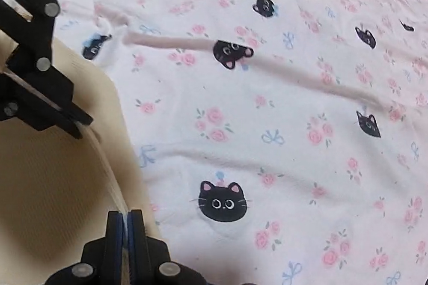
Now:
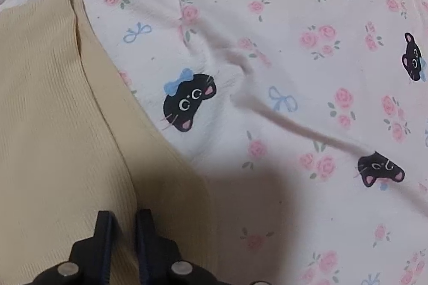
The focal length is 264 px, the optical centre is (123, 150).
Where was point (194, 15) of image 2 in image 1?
[100, 6]
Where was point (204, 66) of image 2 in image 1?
[106, 30]
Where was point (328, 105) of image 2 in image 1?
[186, 34]
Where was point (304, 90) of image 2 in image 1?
[169, 30]
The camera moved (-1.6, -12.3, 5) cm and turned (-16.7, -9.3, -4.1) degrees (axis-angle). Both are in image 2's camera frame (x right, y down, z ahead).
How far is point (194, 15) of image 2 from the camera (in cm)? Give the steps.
Match in image 1: (100, 6)
Lens distortion: too large to triangulate
Estimated depth: about 12.7 cm
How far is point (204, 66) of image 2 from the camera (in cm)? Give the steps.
Match in image 1: (106, 30)
Lens distortion: too large to triangulate
Estimated depth: about 13.1 cm
